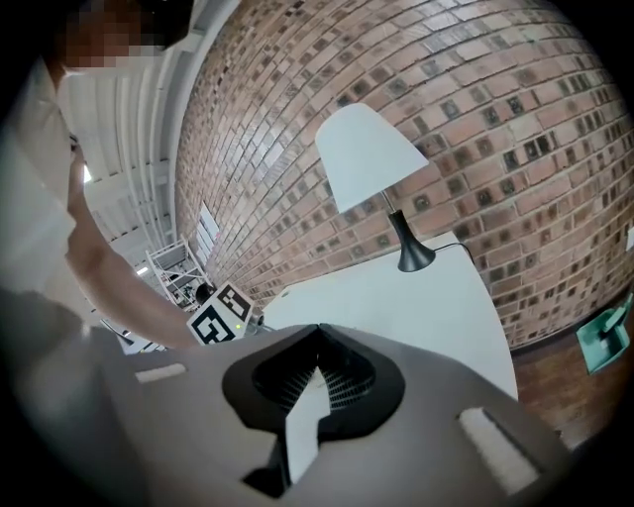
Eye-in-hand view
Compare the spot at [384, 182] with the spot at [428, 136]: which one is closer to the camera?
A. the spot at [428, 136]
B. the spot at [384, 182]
B
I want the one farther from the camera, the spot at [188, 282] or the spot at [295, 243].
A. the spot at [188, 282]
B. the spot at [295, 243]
A
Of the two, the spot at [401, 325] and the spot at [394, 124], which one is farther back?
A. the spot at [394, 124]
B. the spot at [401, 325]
A
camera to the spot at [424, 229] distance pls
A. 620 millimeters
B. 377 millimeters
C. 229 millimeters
B
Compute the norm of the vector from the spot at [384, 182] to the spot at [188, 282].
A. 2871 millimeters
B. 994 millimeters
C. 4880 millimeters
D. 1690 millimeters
A
